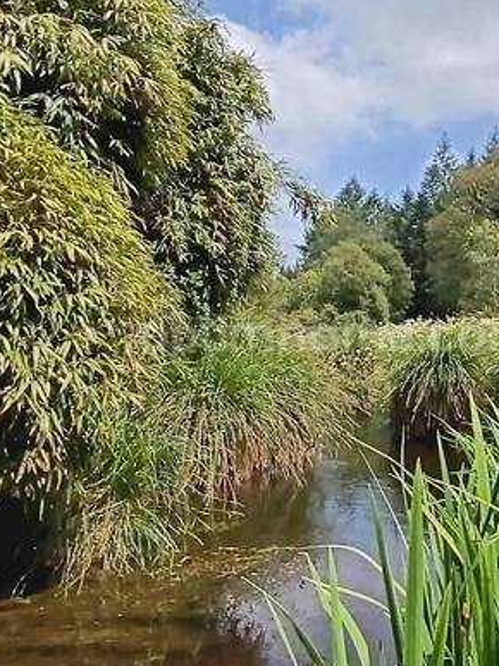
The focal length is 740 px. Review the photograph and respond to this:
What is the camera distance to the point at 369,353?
29.6 feet

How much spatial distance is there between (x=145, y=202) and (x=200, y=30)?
149 cm

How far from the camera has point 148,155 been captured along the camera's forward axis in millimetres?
4228

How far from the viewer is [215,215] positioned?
17.8 feet

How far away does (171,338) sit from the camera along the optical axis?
5.38 m

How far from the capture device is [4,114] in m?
3.17

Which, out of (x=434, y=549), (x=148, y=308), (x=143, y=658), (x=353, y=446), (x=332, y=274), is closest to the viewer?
(x=434, y=549)

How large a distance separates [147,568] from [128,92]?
243cm

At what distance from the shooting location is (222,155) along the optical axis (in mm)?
5506

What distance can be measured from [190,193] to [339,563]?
2822mm

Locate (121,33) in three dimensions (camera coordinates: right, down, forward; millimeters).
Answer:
(-648, -1536, 3791)

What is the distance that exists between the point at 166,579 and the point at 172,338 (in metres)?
2.01

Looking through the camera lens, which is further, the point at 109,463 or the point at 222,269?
the point at 222,269

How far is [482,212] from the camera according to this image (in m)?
25.7

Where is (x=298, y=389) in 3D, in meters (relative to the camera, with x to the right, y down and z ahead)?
(0.40, 0.44, 5.84)

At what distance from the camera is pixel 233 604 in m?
3.43

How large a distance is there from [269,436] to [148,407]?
1.21 metres

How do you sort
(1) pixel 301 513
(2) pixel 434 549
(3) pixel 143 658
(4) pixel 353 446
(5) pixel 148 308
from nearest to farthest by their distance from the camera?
(2) pixel 434 549
(3) pixel 143 658
(5) pixel 148 308
(1) pixel 301 513
(4) pixel 353 446

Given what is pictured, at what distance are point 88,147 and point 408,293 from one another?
2404 cm

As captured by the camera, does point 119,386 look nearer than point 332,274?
Yes

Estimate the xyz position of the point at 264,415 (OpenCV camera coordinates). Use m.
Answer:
(0.12, 0.59, 5.40)

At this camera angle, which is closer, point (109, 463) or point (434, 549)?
point (434, 549)

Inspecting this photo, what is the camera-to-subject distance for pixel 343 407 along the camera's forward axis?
662cm
